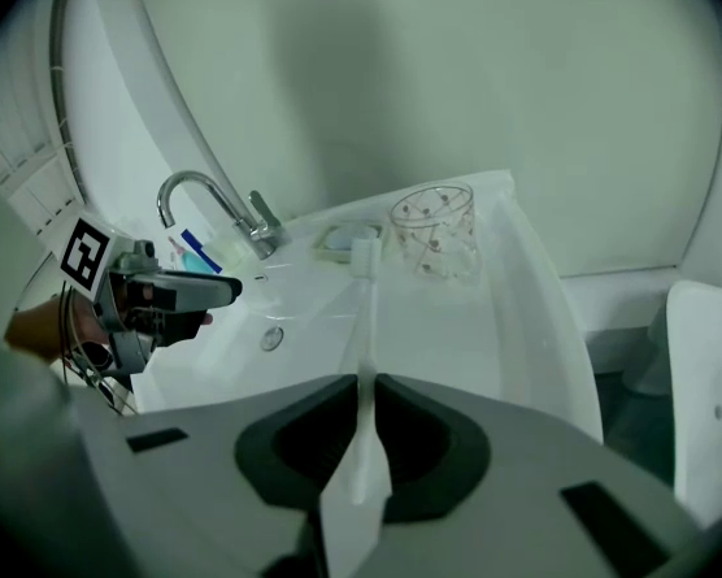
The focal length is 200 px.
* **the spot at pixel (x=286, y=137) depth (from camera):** 39.2 cm
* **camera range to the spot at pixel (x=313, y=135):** 37.6 cm
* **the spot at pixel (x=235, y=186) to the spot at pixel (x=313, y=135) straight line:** 36.9 cm
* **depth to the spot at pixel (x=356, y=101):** 29.7 cm
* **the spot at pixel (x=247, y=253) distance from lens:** 51.5 cm
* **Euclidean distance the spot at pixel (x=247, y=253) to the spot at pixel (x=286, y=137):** 33.2 cm
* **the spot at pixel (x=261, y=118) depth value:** 36.5 cm
